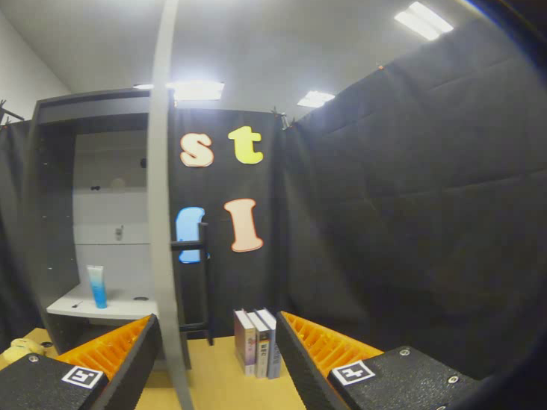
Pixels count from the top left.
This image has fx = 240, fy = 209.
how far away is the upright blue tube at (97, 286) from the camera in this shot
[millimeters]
457
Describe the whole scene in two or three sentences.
A two-fingered gripper faces a dark cabinet with its door open, showing a tube on a white shelf. Colourful letter shapes hang on a black curtain, and a few books stand on the wooden surface below. Bright ceiling lights shine overhead, and more black curtain covers the right side.
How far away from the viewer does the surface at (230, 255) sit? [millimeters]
1252
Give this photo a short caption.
Gripper facing an open cabinet and books
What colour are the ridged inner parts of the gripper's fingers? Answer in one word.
Orange
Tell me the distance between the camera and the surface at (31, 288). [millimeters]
633
